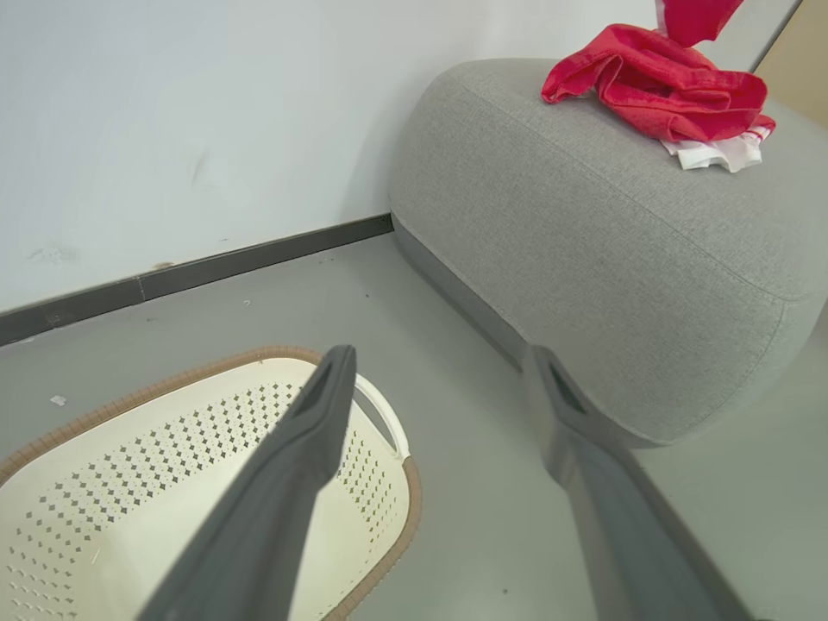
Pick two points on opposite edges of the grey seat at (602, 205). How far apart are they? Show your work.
Real size ≈ 52.1 cm
Endpoints: (422, 97), (810, 330)
Apparent size = √((810 - 422)² + (330 - 97)²) = 453 px
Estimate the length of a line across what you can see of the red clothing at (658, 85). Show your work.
Real size ≈ 23.8 cm
Endpoints: (569, 56), (774, 124)
Apparent size = √((774 - 569)² + (124 - 56)²) = 216 px
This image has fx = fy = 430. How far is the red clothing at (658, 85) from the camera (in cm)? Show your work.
Distance = focal length × real size / apparent size = 430 × 23.8 / 216 = 47.4 cm
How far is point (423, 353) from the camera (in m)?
0.641
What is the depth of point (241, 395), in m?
0.406
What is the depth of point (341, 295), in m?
0.679
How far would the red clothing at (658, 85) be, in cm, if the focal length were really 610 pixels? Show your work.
Distance = focal length × real size / apparent size = 610 × 23.8 / 216 = 67.2 cm
